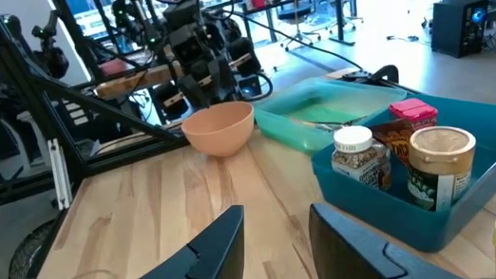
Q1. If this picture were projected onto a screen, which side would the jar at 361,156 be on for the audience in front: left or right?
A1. right

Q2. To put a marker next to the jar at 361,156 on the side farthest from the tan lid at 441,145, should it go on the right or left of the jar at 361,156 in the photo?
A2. left

